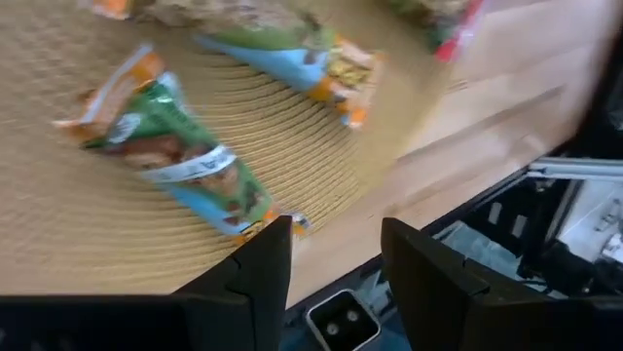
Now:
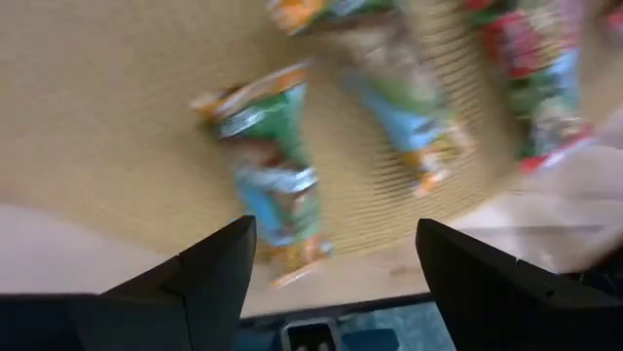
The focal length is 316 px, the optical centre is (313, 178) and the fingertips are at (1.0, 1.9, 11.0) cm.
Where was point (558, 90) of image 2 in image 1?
out of view
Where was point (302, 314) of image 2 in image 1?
[318, 295]
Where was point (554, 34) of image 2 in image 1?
out of view
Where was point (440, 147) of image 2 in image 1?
[342, 69]
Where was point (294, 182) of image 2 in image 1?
[213, 164]
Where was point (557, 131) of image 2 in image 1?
[449, 7]
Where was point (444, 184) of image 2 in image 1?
[376, 104]
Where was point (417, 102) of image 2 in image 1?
[283, 35]
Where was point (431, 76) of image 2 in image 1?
[278, 7]
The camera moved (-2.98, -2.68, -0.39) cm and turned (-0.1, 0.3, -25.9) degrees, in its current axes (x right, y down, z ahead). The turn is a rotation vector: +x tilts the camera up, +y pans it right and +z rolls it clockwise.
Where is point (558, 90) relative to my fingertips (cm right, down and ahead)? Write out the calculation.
Same point in image 1: out of view, so can't triangulate
Depth ≈ 15.6 cm
Right of the camera = (x - centre x) · depth / focal length = (558 - 313) · 15.6 / 316 = 12.1 cm
Down from the camera = (y - centre y) · depth / focal length = (90 - 178) · 15.6 / 316 = -4.3 cm
From the fingertips = (right, down, depth) - fingertips = (12.1, -4.3, 15.6) - (1.0, 1.9, 11.0) = (11.1, -6.2, 4.6) cm
Would closing now pinch that exact spot? no
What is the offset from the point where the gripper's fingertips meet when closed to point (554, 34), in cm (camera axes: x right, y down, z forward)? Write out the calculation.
Same point in image 1: out of view, so can't triangulate
Depth ≈ 13.3 cm
Right of the camera ≈ 10.3 cm
Down from the camera ≈ -6.1 cm
From the fingertips = (right, down, depth) - fingertips = (10.3, -6.1, 13.3) - (1.0, 1.9, 11.0) = (9.3, -8.0, 2.3) cm
Would closing now pinch that exact spot? no
